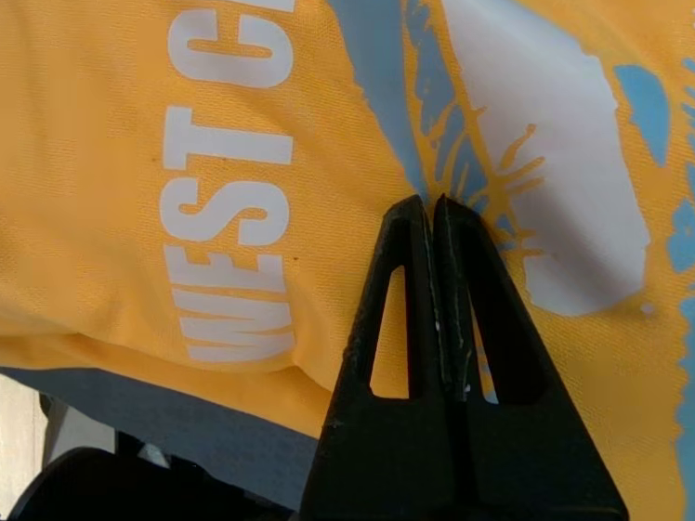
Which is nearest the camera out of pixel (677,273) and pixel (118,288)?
pixel (677,273)
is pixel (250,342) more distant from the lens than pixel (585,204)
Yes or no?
yes
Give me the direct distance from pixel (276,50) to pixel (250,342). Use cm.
6.9 cm
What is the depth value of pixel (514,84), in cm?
11.5 cm
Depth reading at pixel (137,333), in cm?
15.6 cm
